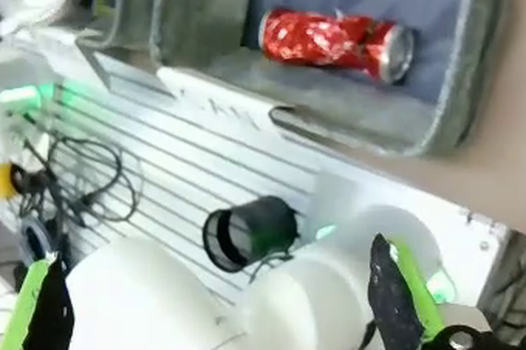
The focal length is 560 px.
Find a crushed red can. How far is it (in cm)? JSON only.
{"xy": [353, 42], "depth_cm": 45.7}
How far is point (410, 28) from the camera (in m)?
0.453
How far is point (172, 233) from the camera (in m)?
0.885
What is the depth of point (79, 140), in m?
1.020
